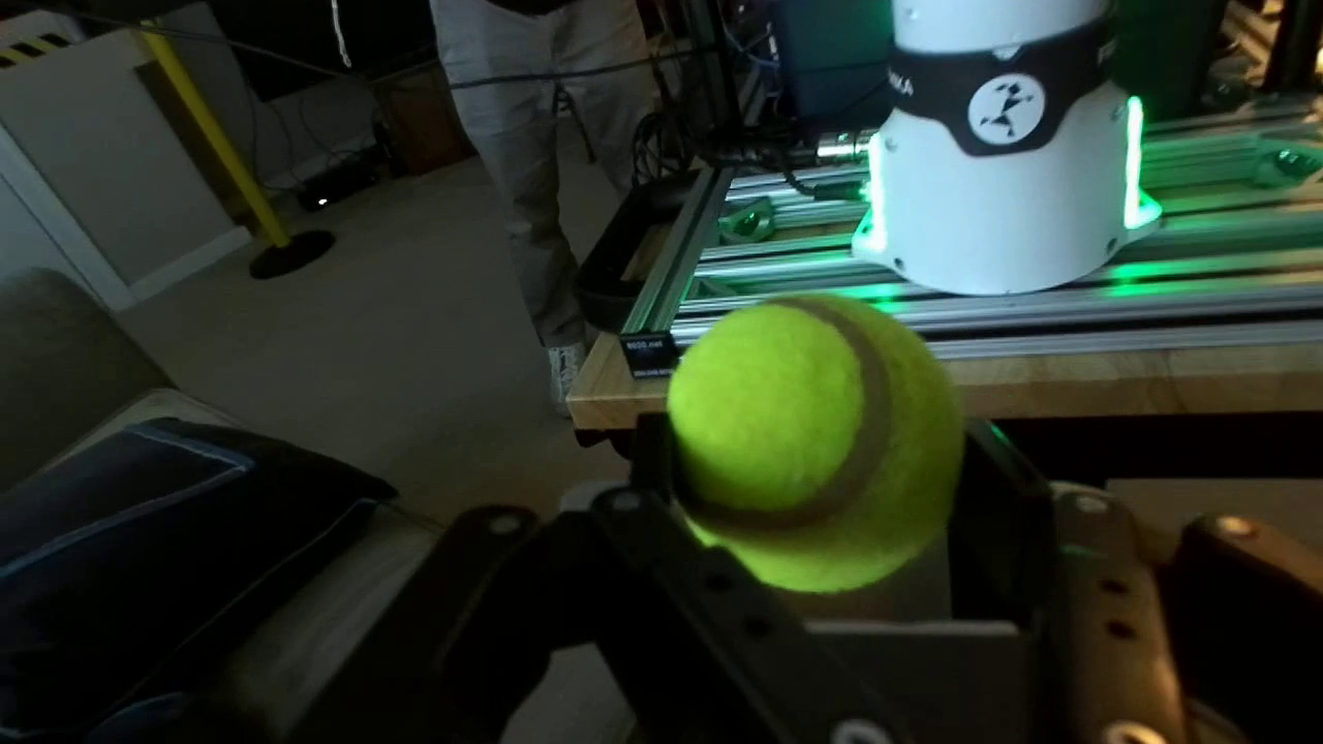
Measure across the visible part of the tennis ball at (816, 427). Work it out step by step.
True size ≈ 6.0 cm
Edges: (799, 297), (839, 591)
Apparent size = √((839 − 799)² + (591 − 297)²) = 297 px
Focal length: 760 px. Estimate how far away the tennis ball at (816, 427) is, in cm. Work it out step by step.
Depth = focal length × true size / apparent size = 760 × 6.0 / 297 = 15.4 cm
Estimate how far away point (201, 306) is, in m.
3.00
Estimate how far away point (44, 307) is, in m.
1.25
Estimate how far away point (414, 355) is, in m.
2.19
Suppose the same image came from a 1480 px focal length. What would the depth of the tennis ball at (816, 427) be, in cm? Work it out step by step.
Depth = focal length × true size / apparent size = 1480 × 6.0 / 297 = 29.9 cm
